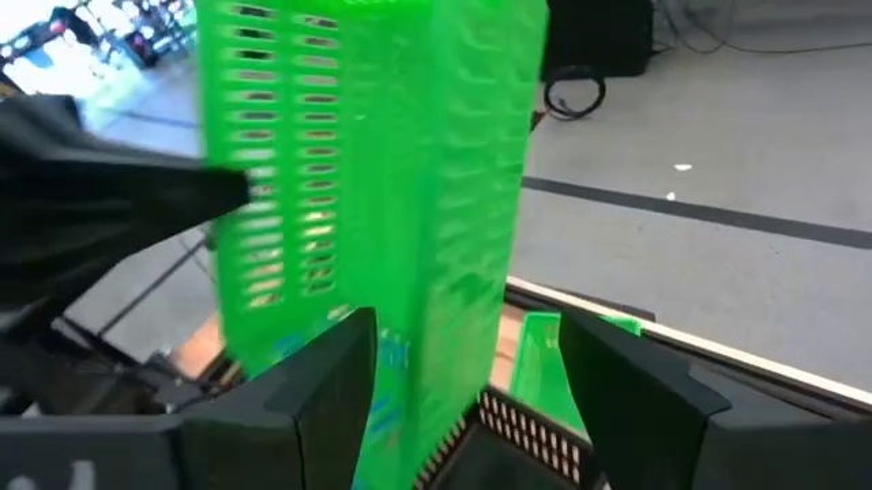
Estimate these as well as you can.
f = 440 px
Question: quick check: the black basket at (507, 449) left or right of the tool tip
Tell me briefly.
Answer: right

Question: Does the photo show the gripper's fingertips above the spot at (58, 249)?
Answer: No.

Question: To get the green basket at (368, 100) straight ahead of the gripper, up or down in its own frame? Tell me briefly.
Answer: It's up.

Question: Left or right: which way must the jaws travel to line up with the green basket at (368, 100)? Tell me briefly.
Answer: Pretty sure it's left.

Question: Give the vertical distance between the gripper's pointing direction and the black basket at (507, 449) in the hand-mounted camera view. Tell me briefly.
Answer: Roughly 7.5 in down.

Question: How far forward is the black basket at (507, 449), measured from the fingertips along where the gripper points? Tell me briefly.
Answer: 5.9 in or so.

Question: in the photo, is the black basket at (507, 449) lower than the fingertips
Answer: Yes.

